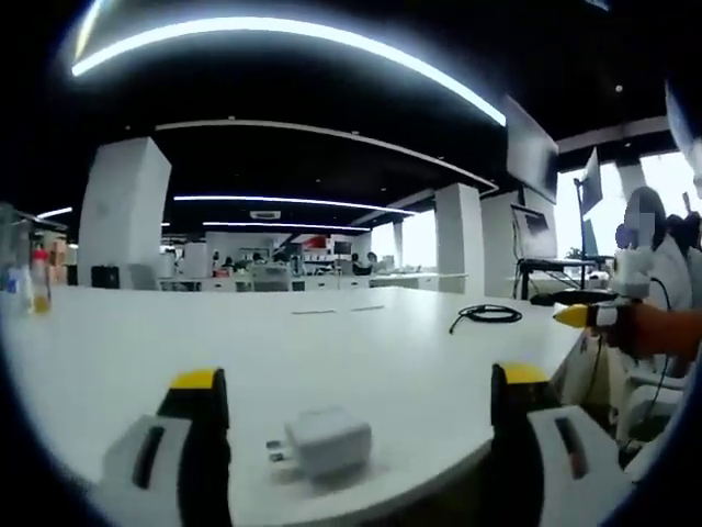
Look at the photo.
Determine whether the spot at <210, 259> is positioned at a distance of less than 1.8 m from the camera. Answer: No.
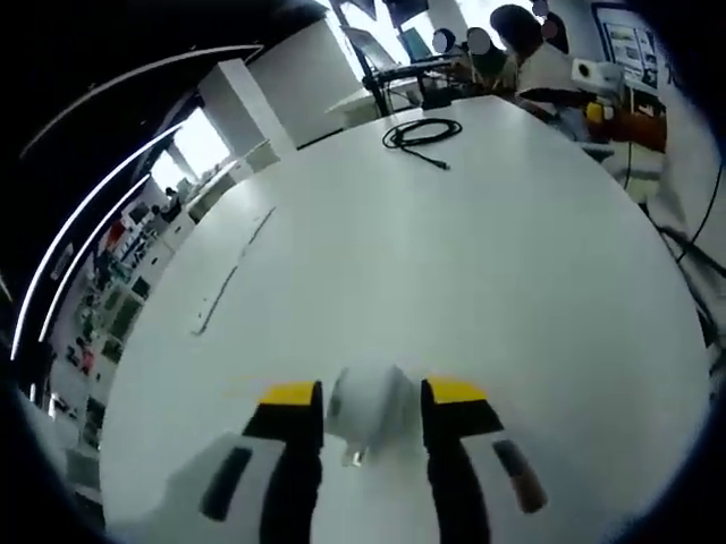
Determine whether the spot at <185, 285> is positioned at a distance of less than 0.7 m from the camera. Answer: Yes.
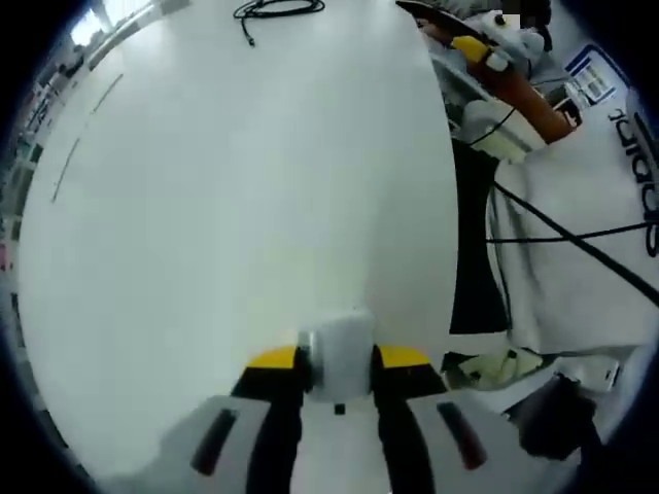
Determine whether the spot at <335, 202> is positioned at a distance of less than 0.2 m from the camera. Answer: Yes.
